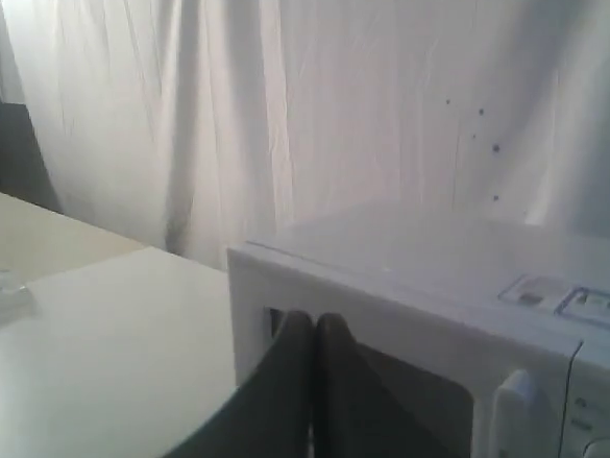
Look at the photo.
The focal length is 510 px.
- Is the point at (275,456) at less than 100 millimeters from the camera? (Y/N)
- Y
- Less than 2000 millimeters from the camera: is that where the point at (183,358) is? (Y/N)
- Y
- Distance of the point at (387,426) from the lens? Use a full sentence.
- The camera sees the point at (387,426) at a depth of 74 millimeters.
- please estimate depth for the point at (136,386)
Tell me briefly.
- The depth of the point at (136,386) is 751 millimeters.
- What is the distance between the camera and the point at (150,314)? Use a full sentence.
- As far as I can tell, the point at (150,314) is 972 millimeters from the camera.
